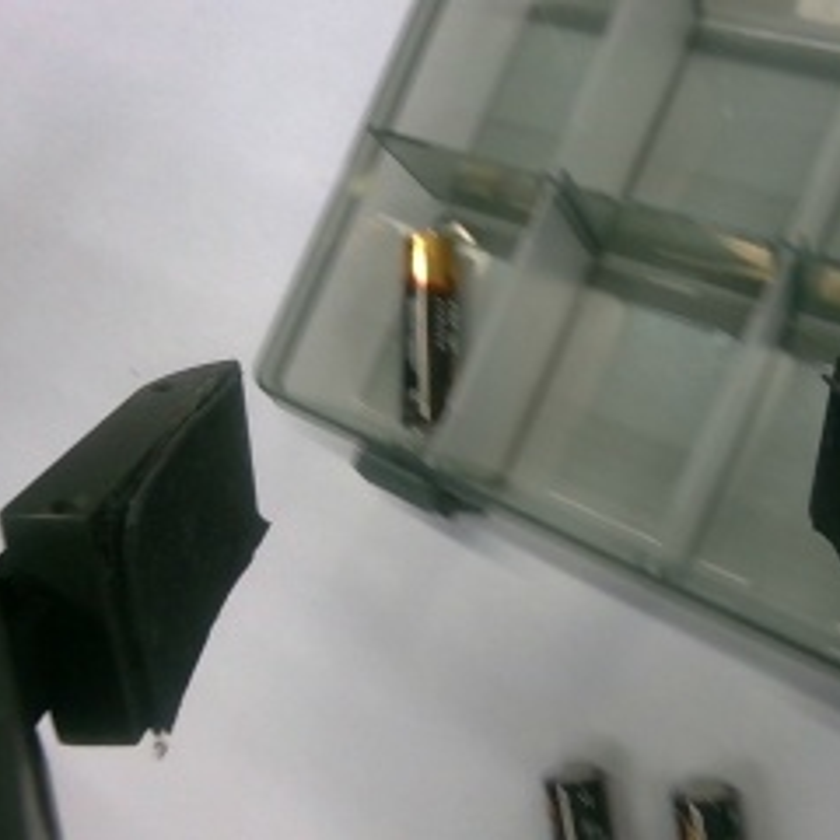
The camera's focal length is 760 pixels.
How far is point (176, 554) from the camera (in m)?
0.079
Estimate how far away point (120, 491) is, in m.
0.071
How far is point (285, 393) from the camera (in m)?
0.171
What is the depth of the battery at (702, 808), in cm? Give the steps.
Actual size ≈ 1.3 cm
Opposite edges: (673, 808), (740, 808)
Apparent size = 740 − 673 = 67 px
Depth = focal length × actual size ÷ apparent size = 760 × 1.3 ÷ 67 = 14.7 cm
